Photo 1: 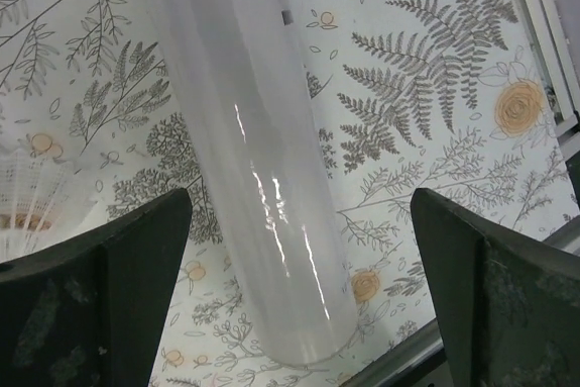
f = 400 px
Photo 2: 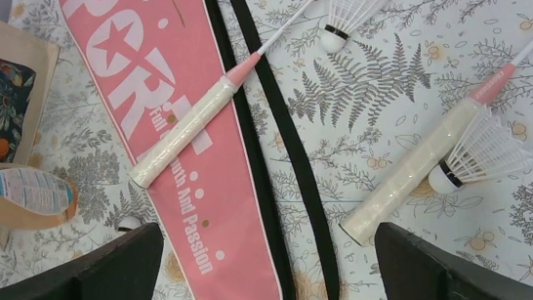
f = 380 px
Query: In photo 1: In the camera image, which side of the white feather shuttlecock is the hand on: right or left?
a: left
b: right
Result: b
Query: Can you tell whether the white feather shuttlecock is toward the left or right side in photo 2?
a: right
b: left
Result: a
